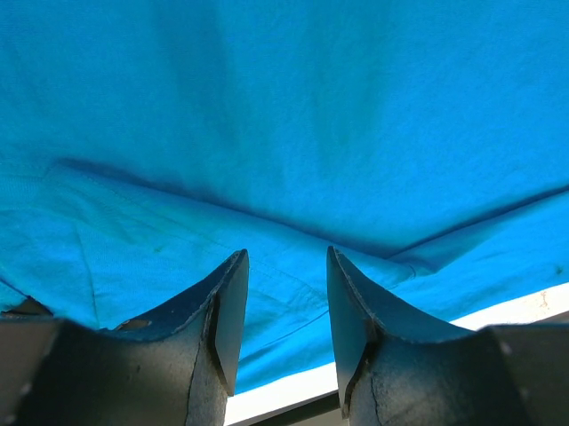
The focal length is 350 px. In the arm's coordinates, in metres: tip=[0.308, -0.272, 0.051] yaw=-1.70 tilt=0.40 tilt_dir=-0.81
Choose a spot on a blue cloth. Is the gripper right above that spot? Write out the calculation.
Blue cloth: pixel (179, 133)
Going straight down, the gripper lands at: (267, 212)
Offset right in the picture ~ -0.036 m
Offset up in the picture ~ 0.047 m
Picture right, in the arm's axes = (cos(yaw), sin(yaw)) = (cos(-1.70), sin(-1.70)) = (-0.129, -0.992)
Picture up, in the arm's axes = (-sin(yaw), cos(yaw)) = (0.992, -0.129)
Move = offset right * picture right + offset up * picture up = -0.036 * (-0.129, -0.992) + 0.047 * (0.992, -0.129) = (0.051, 0.030) m
Target = tip + move = (0.308, -0.272) + (0.051, 0.030) = (0.359, -0.242) m
Distance to move = sqrt(0.051**2 + 0.030**2) = 0.059 m
Lined up (within 0.02 m)? 0.059 >= 0.02, so no
